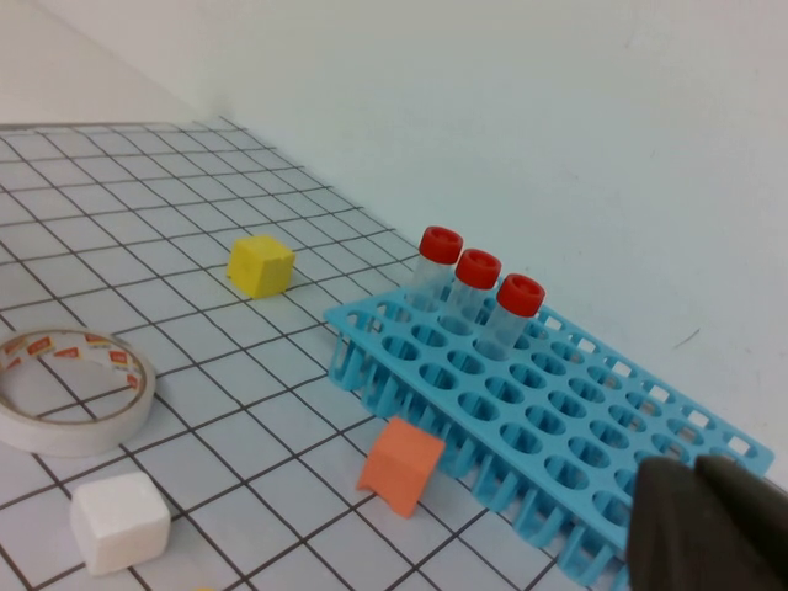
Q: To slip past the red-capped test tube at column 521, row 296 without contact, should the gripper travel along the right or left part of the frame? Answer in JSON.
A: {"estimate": "left"}
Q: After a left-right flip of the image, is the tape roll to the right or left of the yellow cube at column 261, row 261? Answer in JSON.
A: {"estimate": "right"}
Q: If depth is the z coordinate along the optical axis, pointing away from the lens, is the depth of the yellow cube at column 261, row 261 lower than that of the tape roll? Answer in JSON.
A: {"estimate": "no"}
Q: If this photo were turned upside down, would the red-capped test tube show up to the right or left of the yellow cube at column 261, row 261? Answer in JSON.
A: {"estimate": "left"}
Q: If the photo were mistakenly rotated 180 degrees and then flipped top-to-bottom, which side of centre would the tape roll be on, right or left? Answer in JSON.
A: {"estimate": "right"}
